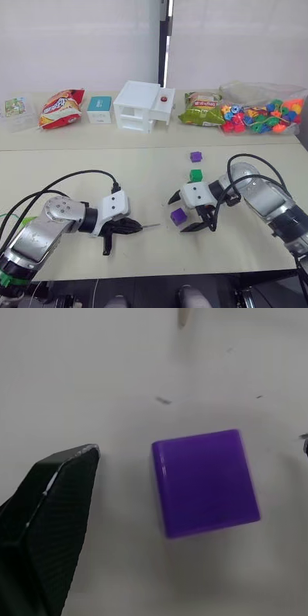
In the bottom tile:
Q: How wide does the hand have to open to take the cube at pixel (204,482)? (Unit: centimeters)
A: 2.9 centimeters
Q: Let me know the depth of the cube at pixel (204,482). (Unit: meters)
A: 0.091 meters
